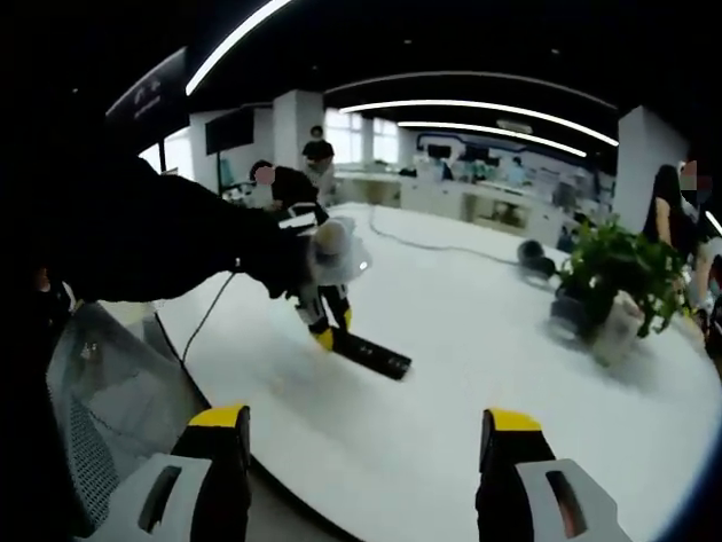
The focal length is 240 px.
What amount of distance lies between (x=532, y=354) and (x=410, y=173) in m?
3.31

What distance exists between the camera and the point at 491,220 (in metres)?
3.95

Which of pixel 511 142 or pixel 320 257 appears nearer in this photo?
pixel 320 257

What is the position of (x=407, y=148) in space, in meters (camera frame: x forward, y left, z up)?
(5.565, -1.160, 3.155)

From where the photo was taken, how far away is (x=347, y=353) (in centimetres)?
35.0

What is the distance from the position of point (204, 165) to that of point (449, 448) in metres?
4.58

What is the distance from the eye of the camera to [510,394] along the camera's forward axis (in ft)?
0.87

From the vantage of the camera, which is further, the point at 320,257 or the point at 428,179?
the point at 428,179

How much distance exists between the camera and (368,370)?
12.82 inches

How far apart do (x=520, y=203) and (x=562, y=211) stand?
1.667ft

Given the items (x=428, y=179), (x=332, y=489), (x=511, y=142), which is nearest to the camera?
(x=332, y=489)

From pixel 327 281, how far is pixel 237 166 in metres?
4.36

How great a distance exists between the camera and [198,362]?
32.1 centimetres

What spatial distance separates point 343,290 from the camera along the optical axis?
1.172ft

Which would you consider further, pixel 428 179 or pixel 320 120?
pixel 320 120

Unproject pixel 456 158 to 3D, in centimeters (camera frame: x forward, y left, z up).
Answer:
(495.6, -220.8, 268.3)

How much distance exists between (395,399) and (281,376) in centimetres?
16.5

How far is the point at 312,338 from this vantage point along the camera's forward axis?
38.8 cm

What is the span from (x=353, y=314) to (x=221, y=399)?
27.5 centimetres

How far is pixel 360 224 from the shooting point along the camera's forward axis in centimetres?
99.9

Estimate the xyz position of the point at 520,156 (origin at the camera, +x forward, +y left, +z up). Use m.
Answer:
(4.180, -3.565, 2.704)

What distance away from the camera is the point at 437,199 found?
265.6 centimetres

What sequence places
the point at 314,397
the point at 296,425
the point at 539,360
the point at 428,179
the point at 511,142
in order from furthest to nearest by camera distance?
1. the point at 511,142
2. the point at 428,179
3. the point at 539,360
4. the point at 314,397
5. the point at 296,425
